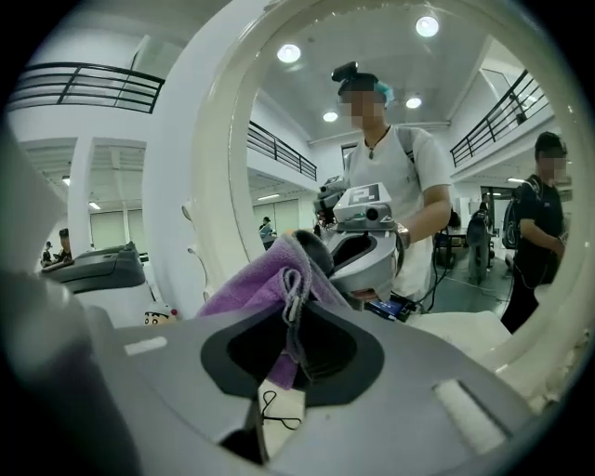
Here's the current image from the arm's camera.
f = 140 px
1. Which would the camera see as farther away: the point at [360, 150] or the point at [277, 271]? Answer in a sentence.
The point at [360, 150] sits farther back.
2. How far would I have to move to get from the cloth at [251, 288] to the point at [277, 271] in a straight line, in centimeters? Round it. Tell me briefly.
roughly 2 cm
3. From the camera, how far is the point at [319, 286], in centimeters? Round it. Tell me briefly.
Somewhere near 9 cm.
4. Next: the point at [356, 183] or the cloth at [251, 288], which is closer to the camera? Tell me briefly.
The cloth at [251, 288], I think.
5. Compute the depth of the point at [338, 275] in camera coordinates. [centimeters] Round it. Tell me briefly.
Roughly 13 cm.
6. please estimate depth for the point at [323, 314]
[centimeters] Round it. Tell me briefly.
Depth: 6 cm.
